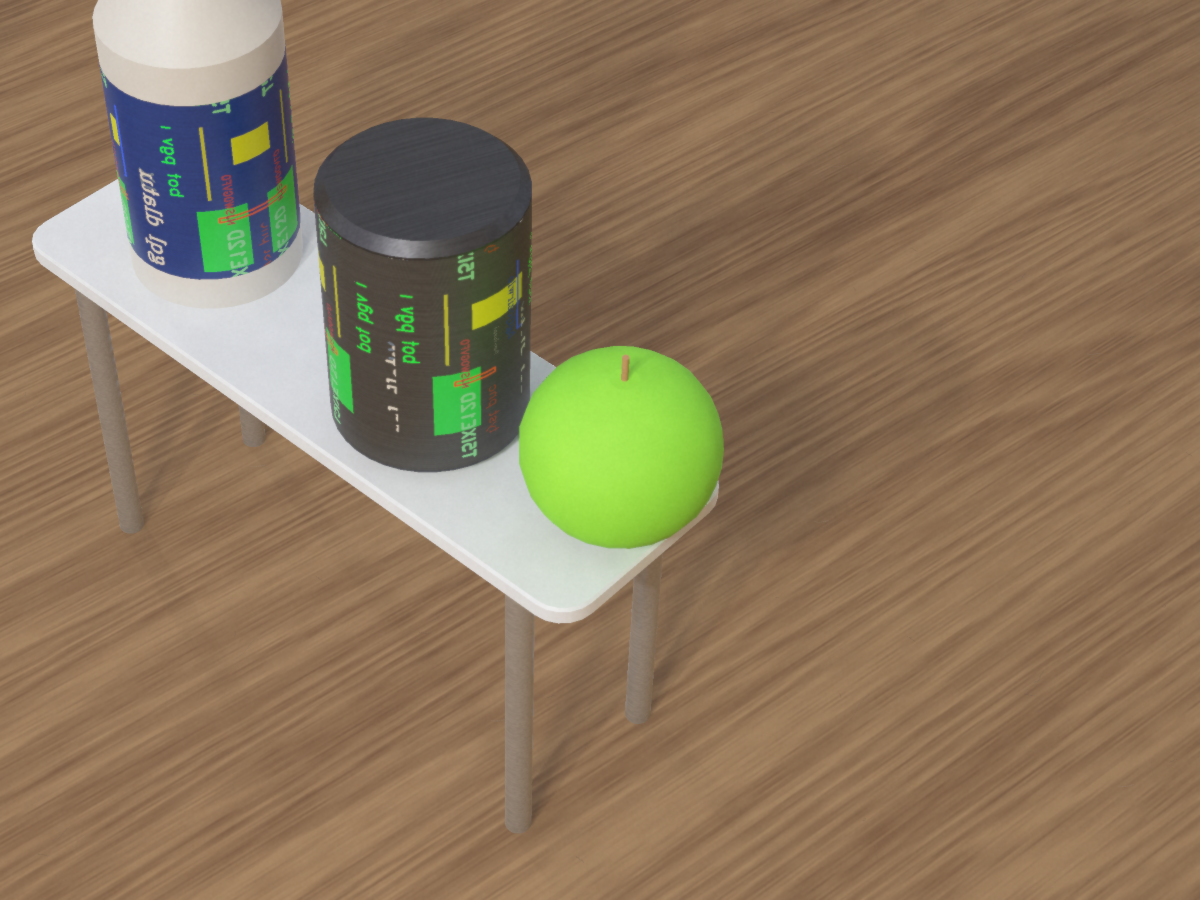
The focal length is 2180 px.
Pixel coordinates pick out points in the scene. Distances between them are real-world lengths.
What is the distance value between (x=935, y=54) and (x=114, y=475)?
1.827 ft

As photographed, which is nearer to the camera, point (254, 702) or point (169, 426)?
point (254, 702)

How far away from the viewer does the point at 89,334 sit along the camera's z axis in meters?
0.890

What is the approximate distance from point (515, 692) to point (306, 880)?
0.125m

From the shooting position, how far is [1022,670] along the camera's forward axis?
939mm

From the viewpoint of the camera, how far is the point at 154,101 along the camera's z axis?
0.779m

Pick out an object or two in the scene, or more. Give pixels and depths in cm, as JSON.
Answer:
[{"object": "can", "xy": [426, 292], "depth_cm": 72.4}]

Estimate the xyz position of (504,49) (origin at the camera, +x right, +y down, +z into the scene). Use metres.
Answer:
(-0.054, -0.228, 1.240)

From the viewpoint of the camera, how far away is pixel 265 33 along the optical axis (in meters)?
0.780

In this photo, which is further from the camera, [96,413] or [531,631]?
[96,413]

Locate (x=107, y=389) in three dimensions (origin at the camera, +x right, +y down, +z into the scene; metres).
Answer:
(-0.206, -0.025, 0.912)

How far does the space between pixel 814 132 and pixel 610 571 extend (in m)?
0.499

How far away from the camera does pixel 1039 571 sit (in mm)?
978

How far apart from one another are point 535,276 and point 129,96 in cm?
35.3

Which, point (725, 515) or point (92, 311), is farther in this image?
point (725, 515)

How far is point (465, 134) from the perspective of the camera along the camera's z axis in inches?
29.63

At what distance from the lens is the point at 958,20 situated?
4.181 feet

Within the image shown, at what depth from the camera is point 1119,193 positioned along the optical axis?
45.96 inches
